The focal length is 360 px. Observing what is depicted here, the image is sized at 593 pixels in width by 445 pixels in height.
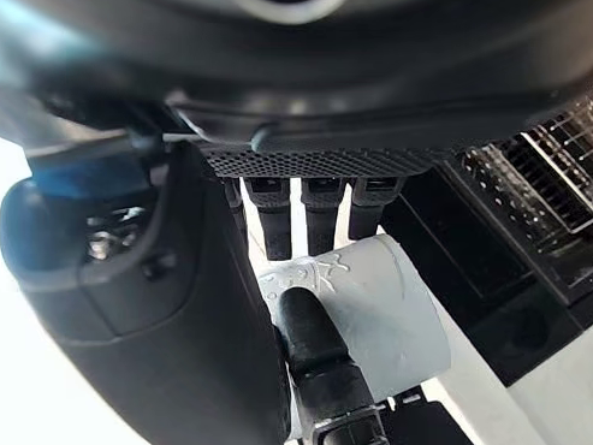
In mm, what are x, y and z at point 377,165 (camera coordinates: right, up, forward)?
(22, 15, 99)

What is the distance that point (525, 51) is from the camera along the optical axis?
50 mm

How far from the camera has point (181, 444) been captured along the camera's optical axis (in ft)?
0.227

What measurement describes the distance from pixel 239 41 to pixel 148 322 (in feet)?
0.136

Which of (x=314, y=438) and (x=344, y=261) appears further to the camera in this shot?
(x=344, y=261)

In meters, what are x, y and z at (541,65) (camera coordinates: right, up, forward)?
(0.034, 0.021, 0.051)

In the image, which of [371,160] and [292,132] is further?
[371,160]

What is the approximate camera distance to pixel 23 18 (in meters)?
0.043

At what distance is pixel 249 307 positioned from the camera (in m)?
0.070

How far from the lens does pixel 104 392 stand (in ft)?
0.195

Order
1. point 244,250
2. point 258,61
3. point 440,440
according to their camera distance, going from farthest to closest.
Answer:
1. point 440,440
2. point 244,250
3. point 258,61

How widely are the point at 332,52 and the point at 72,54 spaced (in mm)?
32

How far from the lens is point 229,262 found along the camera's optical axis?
64mm

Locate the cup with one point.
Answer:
(377, 313)

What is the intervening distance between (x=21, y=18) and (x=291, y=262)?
118mm

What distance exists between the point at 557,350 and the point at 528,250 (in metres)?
0.105

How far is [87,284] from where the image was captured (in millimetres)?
50

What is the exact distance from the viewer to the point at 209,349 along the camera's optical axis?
2.44 inches
